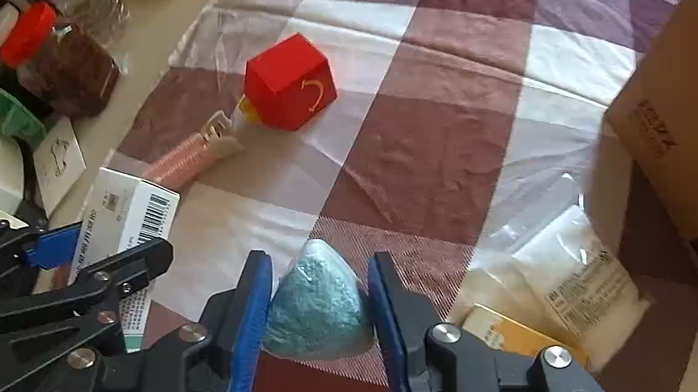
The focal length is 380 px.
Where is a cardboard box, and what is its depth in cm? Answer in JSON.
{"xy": [126, 212], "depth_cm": 15.3}
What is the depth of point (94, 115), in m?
0.351
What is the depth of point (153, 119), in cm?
32.7
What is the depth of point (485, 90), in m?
0.261
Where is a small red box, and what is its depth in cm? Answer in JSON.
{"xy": [289, 84], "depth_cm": 24.4}
